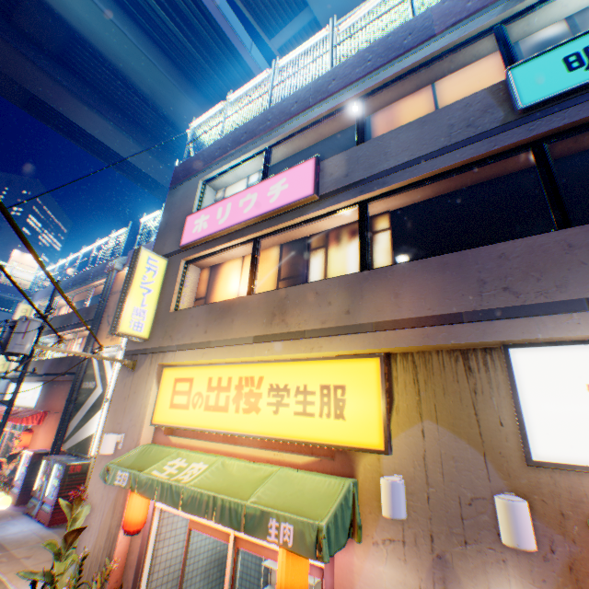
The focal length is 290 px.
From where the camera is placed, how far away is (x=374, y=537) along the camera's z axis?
396cm

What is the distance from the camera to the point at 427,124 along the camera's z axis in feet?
17.9

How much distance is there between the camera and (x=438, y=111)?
5.43 meters

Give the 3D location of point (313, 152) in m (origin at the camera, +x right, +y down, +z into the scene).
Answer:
(0.52, -3.89, 8.06)

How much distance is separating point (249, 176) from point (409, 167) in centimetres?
548

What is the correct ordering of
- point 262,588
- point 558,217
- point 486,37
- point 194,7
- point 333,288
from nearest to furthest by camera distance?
point 558,217, point 333,288, point 486,37, point 262,588, point 194,7

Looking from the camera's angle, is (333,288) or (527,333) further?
(333,288)

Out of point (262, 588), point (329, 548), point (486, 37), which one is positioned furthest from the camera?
point (262, 588)

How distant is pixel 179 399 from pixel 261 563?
5.01 meters

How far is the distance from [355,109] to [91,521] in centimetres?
1140

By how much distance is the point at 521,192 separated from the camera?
4.79 m

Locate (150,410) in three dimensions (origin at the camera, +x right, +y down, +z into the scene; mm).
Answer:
(-3494, 2824, 7145)

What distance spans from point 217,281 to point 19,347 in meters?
10.9

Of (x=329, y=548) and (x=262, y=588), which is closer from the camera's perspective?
(x=329, y=548)

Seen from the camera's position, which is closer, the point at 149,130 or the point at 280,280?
the point at 280,280

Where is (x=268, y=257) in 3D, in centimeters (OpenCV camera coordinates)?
(-67, -96, 755)

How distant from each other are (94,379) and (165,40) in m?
20.8

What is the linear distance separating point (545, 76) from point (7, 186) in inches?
4038

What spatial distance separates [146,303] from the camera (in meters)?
8.25

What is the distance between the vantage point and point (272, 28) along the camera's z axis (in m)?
17.0

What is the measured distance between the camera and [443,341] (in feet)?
13.3

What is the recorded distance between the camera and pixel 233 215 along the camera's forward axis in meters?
7.70

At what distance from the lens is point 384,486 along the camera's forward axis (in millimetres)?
3727
